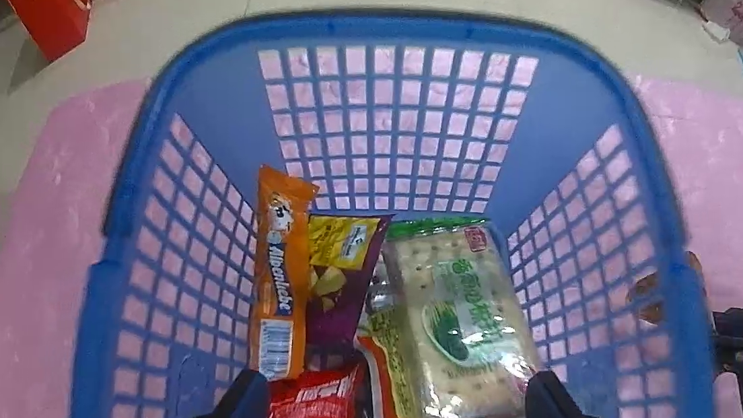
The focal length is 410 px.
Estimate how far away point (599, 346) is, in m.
0.143
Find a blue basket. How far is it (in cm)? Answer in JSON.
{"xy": [408, 114], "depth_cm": 17.7}
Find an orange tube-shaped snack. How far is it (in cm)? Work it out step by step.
Location: (281, 260)
Opposite edges: (276, 379), (288, 176)
Span in the image = sqrt((288 - 276)^2 + (379 - 176)^2) = 203 px
Physical span: about 10.4 cm
Depth = focal length * physical span / span in the image = 410 * 10.4 / 203 = 21.0 cm
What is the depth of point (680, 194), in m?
0.266
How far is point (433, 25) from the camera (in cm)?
13.5
